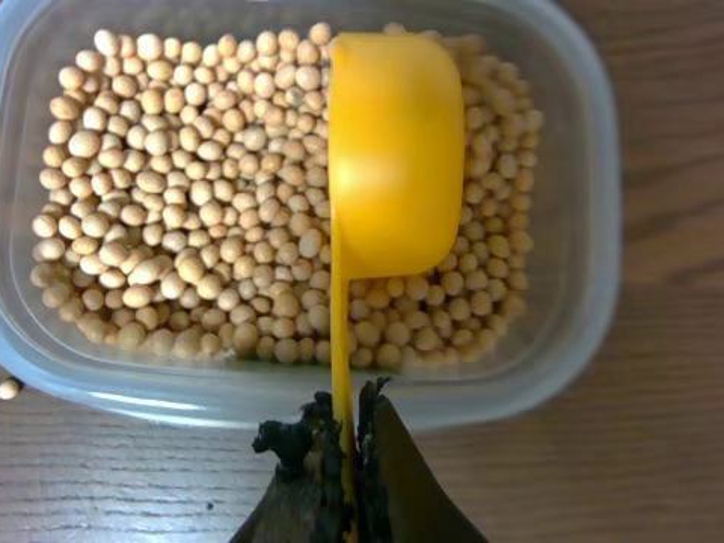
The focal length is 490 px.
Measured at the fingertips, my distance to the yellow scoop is 6.9 centimeters.
